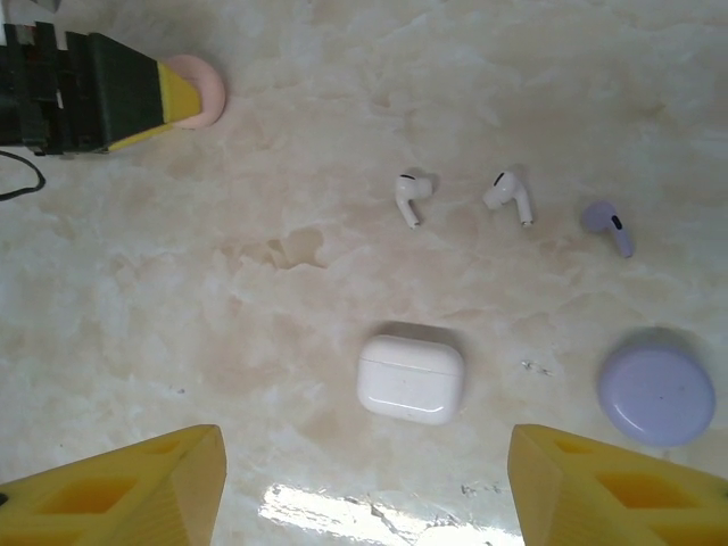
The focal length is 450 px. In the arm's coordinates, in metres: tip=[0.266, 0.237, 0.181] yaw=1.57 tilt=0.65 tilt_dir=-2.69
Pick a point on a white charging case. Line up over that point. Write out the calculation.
White charging case: at (411, 378)
Spot straight below the gripper: (455, 378)
Gap right in the picture ≈ -0.024 m
Gap up in the picture ≈ 0.001 m
Picture right, in the arm's axes = (cos(yaw), sin(yaw)) = (cos(1.57), sin(1.57)) = (0.001, 1.000)
Picture up, in the arm's axes = (-sin(yaw), cos(yaw)) = (-1.000, 0.001)
Move = gap right × picture right + gap up × picture up = -0.024 × (0.001, 1.000) + 0.001 × (-1.000, 0.001) = (-0.001, -0.024) m
Goal = tip + move = (0.266, 0.237) + (-0.001, -0.024) = (0.265, 0.213) m
Distance to move = √((-0.001)² + (-0.024)²) = 0.024 m
Already lined up (within 0.02 m)? 0.024 ≥ 0.02, so no
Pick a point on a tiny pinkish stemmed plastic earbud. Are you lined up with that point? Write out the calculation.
Tiny pinkish stemmed plastic earbud: at (600, 216)
Spot straight below the gripper: (455, 378)
Gap right in the picture ≈ 0.077 m
Gap up in the picture ≈ 0.085 m
Picture right, in the arm's axes = (cos(yaw), sin(yaw)) = (cos(1.57), sin(1.57)) = (0.001, 1.000)
Picture up, in the arm's axes = (-sin(yaw), cos(yaw)) = (-1.000, 0.001)
Move = gap right × picture right + gap up × picture up = 0.077 × (0.001, 1.000) + 0.085 × (-1.000, 0.001) = (-0.085, 0.077) m
Goal = tip + move = (0.266, 0.237) + (-0.085, 0.077) = (0.181, 0.314) m
Distance to move = √((-0.085)² + 0.077²) = 0.115 m
Lined up (within 0.02 m)? 0.115 ≥ 0.02, so no
